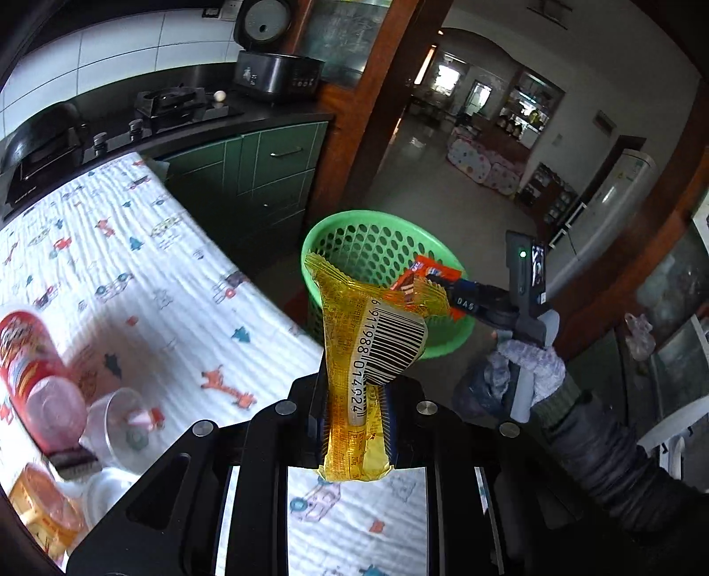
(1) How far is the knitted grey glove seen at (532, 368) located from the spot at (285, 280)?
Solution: ~1125mm
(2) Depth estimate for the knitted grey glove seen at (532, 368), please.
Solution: ~253mm
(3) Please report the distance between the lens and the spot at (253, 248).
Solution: ~1058mm
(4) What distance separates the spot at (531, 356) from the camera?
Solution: ~246mm
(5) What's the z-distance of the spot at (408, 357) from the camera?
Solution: ~94mm
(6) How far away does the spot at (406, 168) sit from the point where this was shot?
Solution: ~2770mm
